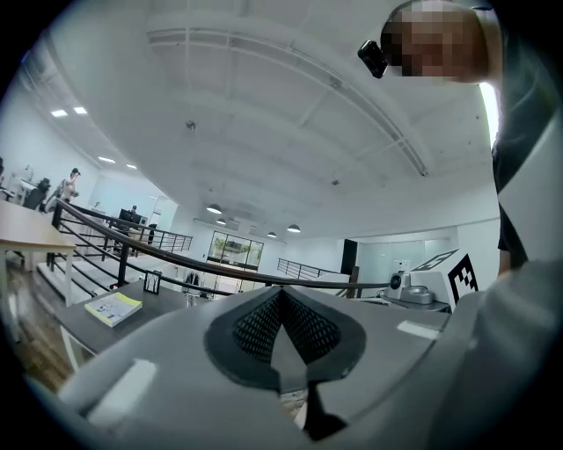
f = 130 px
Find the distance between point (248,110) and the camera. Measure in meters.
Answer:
2.129 m
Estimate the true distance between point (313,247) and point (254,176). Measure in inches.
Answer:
168.3 in
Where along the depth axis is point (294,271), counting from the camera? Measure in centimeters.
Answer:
685.0 cm
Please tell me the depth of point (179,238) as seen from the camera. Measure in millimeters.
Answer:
5824 mm
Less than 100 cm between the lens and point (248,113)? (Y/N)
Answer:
N
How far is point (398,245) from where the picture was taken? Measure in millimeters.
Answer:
3984 mm
